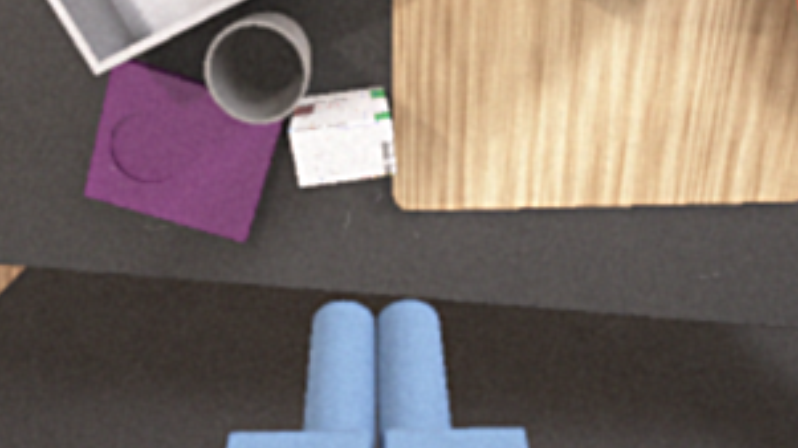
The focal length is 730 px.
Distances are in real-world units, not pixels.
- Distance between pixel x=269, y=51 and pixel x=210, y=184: 0.076 meters
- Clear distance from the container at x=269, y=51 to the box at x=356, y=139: 0.005 meters
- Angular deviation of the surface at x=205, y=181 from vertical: 90°
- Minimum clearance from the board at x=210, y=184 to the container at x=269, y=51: 0.005 meters
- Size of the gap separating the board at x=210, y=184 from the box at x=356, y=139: 0.007 meters
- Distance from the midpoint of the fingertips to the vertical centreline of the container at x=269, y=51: 0.051 meters
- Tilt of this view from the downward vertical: 22°
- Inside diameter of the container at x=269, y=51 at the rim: 0.041 meters
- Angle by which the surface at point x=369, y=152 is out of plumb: 90°
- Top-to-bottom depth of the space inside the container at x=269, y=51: 0.059 meters
